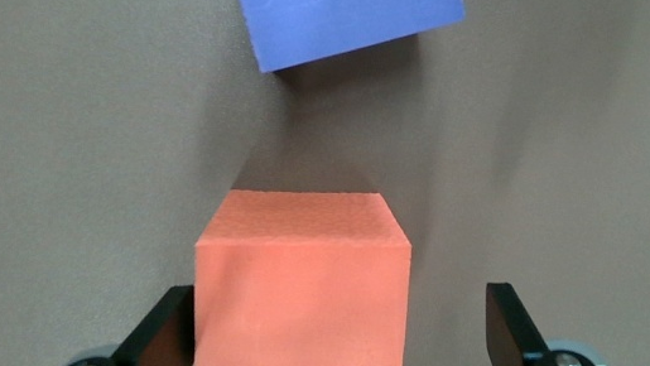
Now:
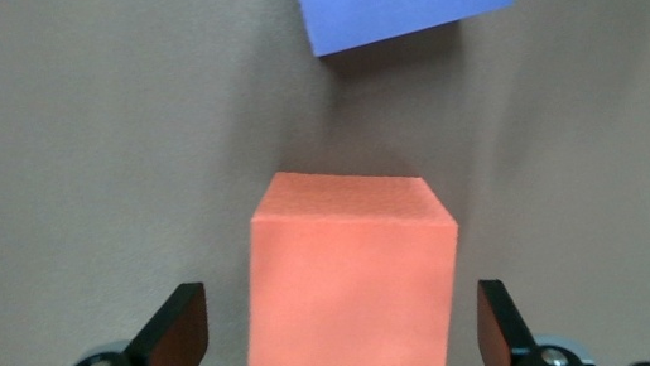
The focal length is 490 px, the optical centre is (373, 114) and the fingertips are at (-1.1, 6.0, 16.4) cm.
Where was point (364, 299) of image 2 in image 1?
[316, 322]
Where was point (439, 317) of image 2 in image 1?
[394, 338]
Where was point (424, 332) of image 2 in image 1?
[379, 354]
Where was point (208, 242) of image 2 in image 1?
[159, 264]
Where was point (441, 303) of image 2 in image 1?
[395, 324]
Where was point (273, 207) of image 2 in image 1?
[220, 230]
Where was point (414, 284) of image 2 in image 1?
[368, 306]
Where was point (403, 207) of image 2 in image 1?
[357, 226]
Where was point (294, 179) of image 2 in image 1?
[248, 198]
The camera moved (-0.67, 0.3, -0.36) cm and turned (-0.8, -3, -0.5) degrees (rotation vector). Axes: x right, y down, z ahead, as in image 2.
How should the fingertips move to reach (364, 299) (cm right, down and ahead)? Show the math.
Match in image 1: (316, 322)
Lens distortion: small
Corrected for the turn = (316, 322) rotated by (0.8, 3, 0.5) degrees = (340, 313)
Parallax in x = 340 − 364 = -24 px
Pixels from centre = 340 − 373 = -33 px
Depth = (focal length × move right − pixels from centre × move ahead) / parallax = (490 × (-0.67) − (-33) × (-0.36)) / (-24) = (-328.3 − 11.88) / (-24) = -340.18 / (-24) = 14.2 cm
Right of the camera = (x − centre x) × depth / focal length = (364 − 373) × 14.2 / 490 = -0.3 cm
Down from the camera = (y − centre y) × depth / focal length = (299 − 114) × 14.2 / 490 = 5.4 cm
From the fingertips = (right, down, depth) − fingertips = (-0.3, 5.4, 14.2) − (-1.1, 6.0, 16.4) = (0.8, -0.6, -2.2) cm
Would closing now pinch that exact spot? yes
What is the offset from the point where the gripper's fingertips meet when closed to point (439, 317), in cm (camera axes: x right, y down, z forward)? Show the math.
Match in image 1: (394, 338)
Lens distortion: small
Corrected for the turn = (394, 338) rotated by (0.8, 3, 0.5) degrees = (418, 331)
Parallax in x = 418 − 439 = -21 px
Pixels from centre = 418 − 373 = 45 px
Depth = (focal length × move right − pixels from centre × move ahead) / parallax = (490 × (-0.67) − 45 × (-0.36)) / (-21) = (-328.3 − (-16.2)) / (-21) = -312.1 / (-21) = 14.9 cm
Right of the camera = (x − centre x) × depth / focal length = (439 − 373) × 14.9 / 490 = 2.0 cm
Down from the camera = (y − centre y) × depth / focal length = (317 − 114) × 14.9 / 490 = 6.2 cm
From the fingertips = (right, down, depth) − fingertips = (2.0, 6.2, 14.9) − (-1.1, 6.0, 16.4) = (3.1, 0.2, -1.5) cm
Would closing now pinch that exact spot? maybe
